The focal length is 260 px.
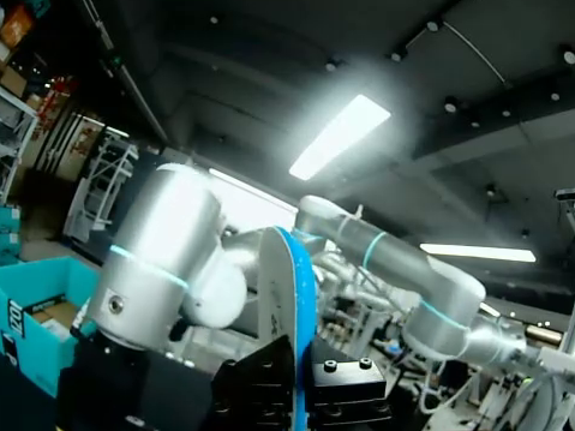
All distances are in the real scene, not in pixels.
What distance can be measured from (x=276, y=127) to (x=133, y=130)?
9.122ft

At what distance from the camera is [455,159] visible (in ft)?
6.826

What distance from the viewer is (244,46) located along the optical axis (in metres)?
2.195

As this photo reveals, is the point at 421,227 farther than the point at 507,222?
Yes

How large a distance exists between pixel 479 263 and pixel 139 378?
209.87 inches

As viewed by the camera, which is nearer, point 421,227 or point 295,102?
point 295,102

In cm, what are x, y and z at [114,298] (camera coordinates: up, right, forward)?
(-6.9, -15.8, 18.2)

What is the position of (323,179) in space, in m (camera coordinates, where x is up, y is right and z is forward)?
(0.599, 0.588, 4.144)

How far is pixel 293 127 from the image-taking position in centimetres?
326.8

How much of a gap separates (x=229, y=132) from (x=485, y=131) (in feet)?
11.897

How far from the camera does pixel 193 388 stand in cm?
56.5

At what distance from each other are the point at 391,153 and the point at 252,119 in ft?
6.383

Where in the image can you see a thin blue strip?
[301,295]

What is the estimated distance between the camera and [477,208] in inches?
111.04

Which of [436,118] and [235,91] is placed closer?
[436,118]

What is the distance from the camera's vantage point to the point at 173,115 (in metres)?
3.846

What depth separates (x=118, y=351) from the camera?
0.175 metres

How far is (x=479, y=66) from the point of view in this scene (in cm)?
127.4
